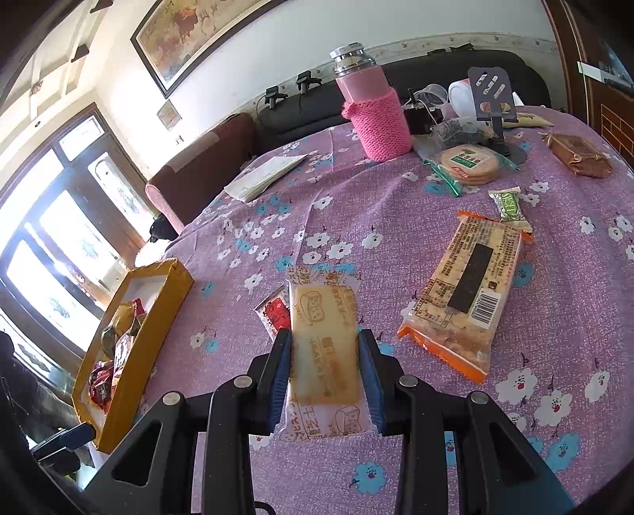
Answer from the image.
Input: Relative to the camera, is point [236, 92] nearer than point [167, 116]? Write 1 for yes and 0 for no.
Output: 1
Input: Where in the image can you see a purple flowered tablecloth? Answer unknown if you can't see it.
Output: [357, 222]
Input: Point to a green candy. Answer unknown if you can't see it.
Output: [509, 204]
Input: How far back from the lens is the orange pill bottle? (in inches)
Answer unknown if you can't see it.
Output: unknown
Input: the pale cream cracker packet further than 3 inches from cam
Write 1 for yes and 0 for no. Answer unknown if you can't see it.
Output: 1
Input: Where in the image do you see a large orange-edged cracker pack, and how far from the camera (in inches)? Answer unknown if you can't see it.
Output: [472, 289], 5.4 inches
